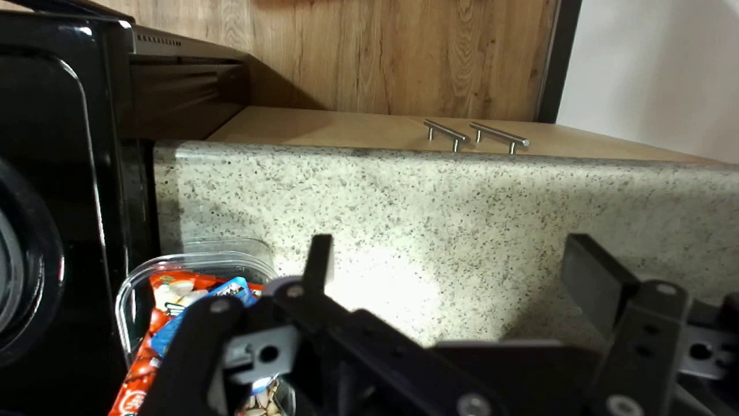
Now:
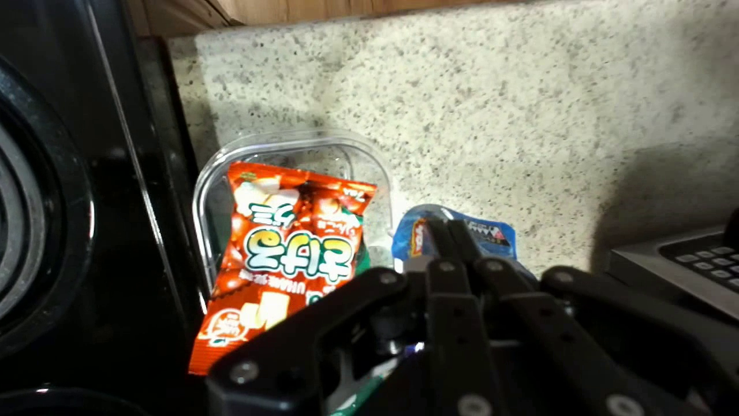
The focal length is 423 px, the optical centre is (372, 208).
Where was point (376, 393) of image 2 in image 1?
on the gripper
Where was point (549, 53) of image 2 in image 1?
[471, 200]
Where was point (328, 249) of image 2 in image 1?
hidden
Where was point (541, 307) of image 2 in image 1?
on the gripper
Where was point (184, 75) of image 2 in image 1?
[162, 176]
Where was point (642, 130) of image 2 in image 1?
[547, 269]
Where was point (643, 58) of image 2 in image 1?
[553, 214]
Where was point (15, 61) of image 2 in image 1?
[25, 168]
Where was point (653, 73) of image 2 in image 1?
[561, 227]
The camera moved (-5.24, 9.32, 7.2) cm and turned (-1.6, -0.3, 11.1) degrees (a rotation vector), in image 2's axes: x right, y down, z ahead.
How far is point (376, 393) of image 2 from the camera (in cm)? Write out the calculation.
Same point in image 1: it moves with the camera, so can't triangulate
Estimated depth ≈ 8.4 cm
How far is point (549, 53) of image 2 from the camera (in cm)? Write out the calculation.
Same point in image 1: (471, 200)
Lens distortion: small
Corrected for the turn = (471, 200) rotated by (1.6, 0.3, -11.1) degrees = (469, 169)
Shift in y = 169 - 53 = 116 px
Pixels from centre = 169 - 208 = -39 px
Depth = (focal length * move down - pixels from centre * move ahead) / shift = (423 * 9.32 - (-39) * 7.2) / 116 = (3942.36 - (-280.8)) / 116 = 4223.16 / 116 = 36.4 cm
